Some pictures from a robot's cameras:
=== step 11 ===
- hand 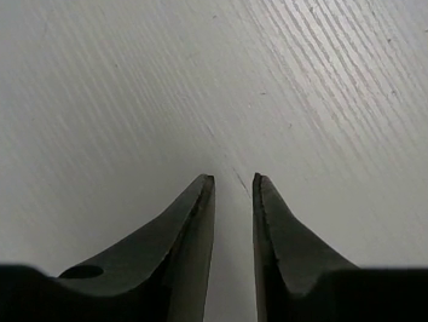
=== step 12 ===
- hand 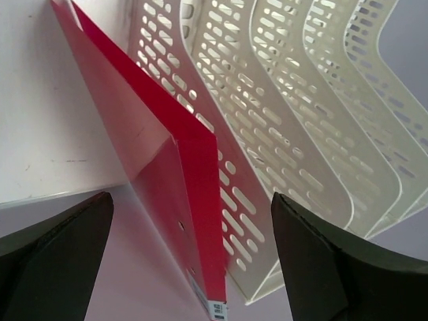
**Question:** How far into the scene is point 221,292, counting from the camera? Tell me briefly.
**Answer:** I'd say 28.7 cm.

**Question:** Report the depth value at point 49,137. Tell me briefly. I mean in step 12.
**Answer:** Looks like 36.3 cm.

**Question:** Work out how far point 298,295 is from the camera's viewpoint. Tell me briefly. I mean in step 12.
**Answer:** 10.8 cm from the camera.

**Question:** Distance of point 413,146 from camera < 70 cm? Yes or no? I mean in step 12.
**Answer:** Yes.

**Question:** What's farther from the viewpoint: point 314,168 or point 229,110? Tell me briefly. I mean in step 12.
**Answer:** That's point 229,110.

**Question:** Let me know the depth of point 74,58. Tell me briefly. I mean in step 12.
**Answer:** Looks like 32.1 cm.

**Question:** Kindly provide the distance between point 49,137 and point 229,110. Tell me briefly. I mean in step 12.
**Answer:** Looks like 21.7 cm.

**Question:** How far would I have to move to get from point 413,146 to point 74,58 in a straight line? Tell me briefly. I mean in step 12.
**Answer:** About 38.5 cm.

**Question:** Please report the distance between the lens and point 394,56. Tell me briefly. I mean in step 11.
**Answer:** The depth is 20.7 cm.

